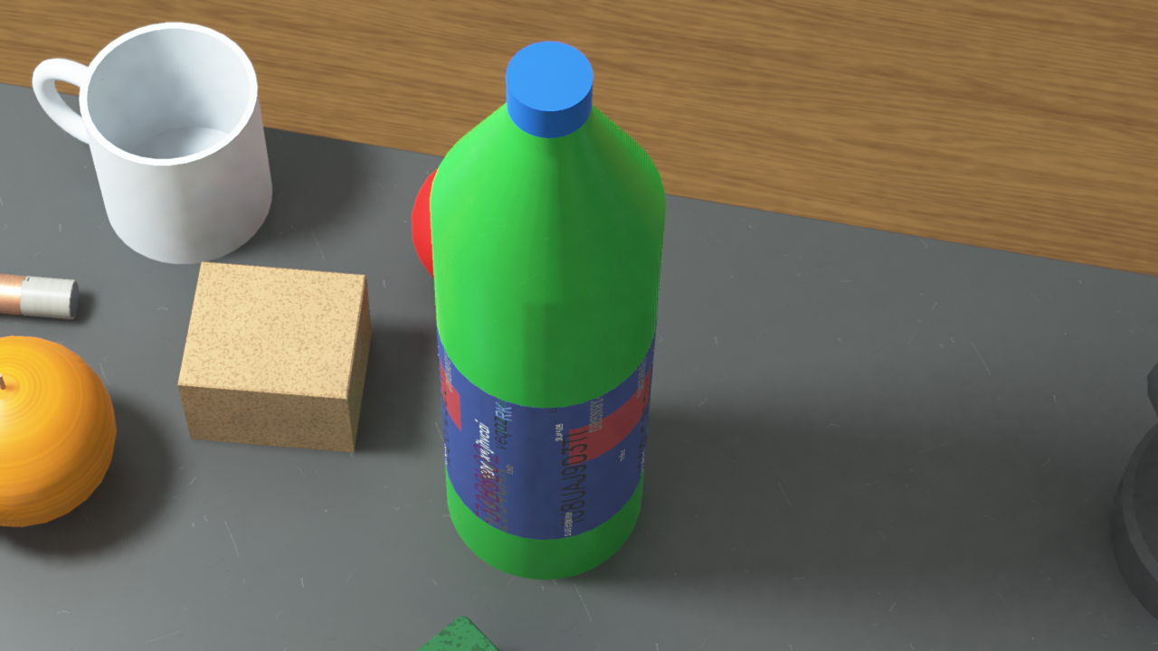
Looking through the camera, the box at pixel x=276, y=357 is about 1.114 metres away.
The real-world distance between point x=427, y=335 and the mug at pixel x=170, y=117 is approximately 0.172 metres.
Looking through the camera, the mug at pixel x=170, y=117 is about 1.226 metres away.
Of the bottle at pixel x=546, y=321 and point x=1050, y=73, the one in front from the camera's view is the bottle at pixel x=546, y=321.
